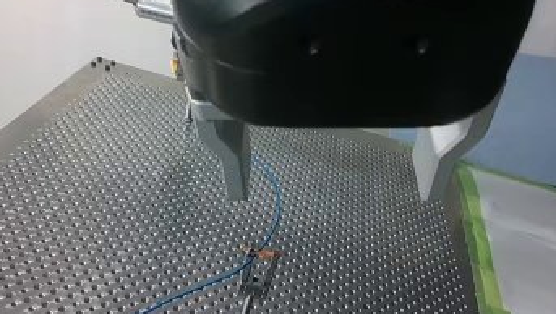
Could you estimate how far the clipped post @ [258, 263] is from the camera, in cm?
49.6 centimeters.
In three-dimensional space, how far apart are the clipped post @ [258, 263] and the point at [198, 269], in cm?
18.9 centimeters.
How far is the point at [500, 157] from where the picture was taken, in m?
1.111 meters.
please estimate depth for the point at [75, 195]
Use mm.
728 millimeters.
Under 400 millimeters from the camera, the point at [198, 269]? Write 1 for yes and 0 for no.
0
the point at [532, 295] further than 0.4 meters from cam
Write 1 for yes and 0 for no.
1
